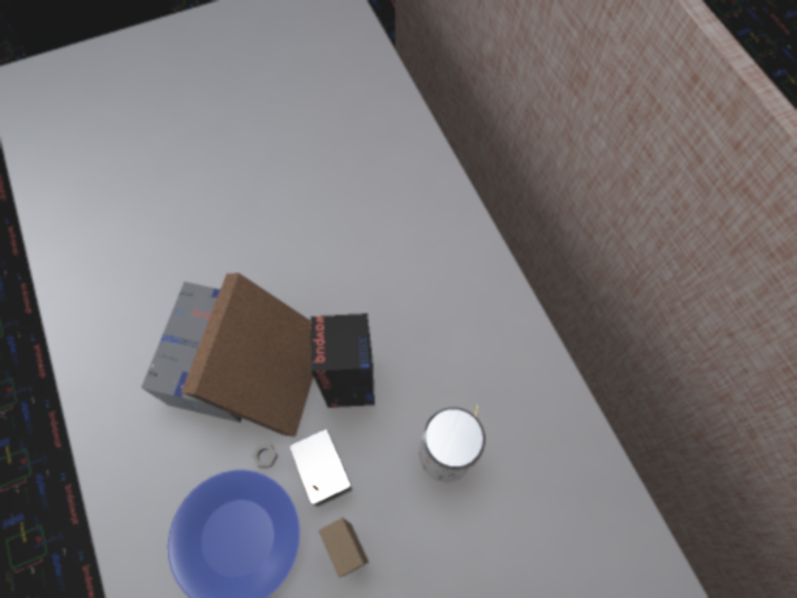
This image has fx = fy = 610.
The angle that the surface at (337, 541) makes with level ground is 0°.
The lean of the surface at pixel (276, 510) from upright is 62°.
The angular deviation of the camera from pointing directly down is 23°.
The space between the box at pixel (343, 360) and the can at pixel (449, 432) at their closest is 2.9 in.
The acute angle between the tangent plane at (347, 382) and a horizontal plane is 90°.
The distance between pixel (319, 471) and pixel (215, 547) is 6.0 in.
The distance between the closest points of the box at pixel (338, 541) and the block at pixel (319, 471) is 1.3 in.
